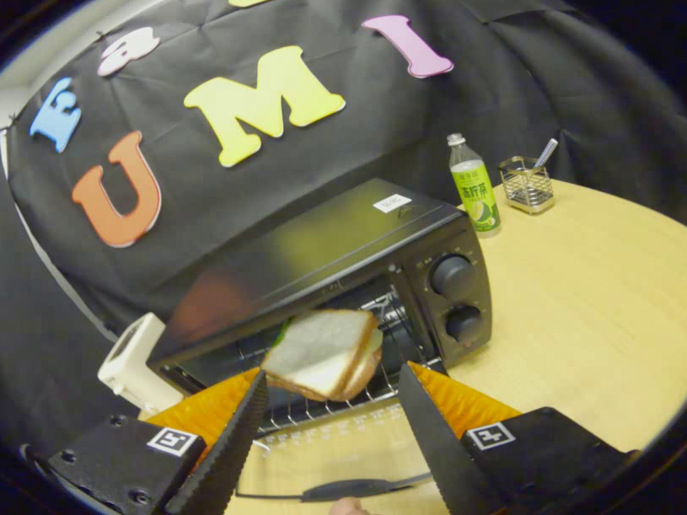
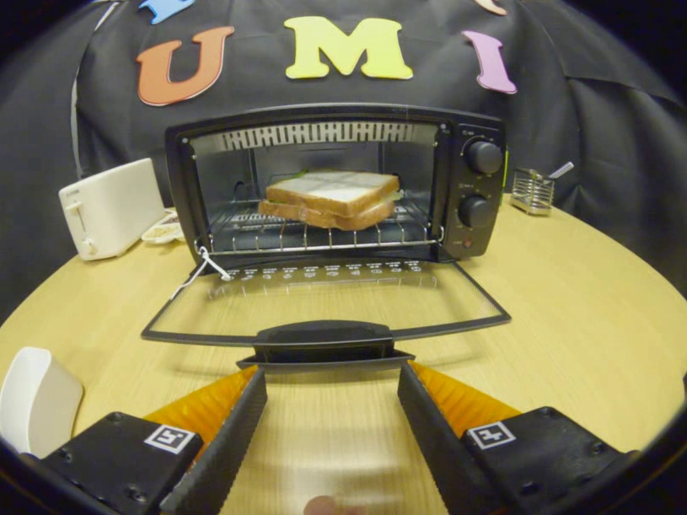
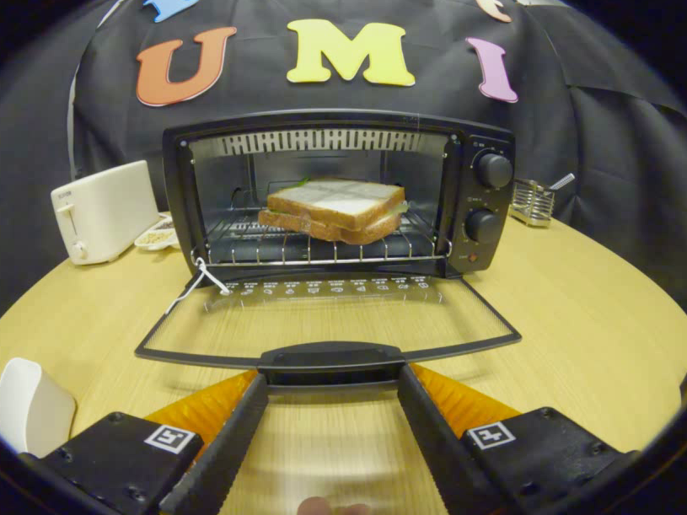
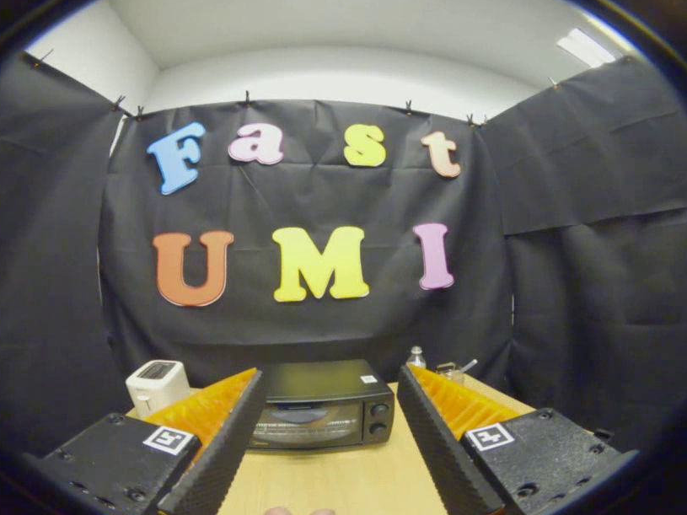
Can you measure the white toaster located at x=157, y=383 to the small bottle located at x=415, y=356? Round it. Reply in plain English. It's about 68 cm.
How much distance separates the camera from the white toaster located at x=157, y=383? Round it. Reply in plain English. The depth is 47 cm.
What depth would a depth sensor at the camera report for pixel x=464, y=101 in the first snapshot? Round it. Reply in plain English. That's 58 cm.
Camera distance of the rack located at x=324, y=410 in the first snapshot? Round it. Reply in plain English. Its depth is about 24 cm.
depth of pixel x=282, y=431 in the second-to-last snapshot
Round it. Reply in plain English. Close to 13 cm.
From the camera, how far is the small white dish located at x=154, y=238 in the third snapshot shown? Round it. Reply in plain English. I'd estimate 38 cm.
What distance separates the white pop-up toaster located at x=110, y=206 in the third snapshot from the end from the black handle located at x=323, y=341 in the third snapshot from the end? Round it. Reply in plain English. Roughly 42 cm.
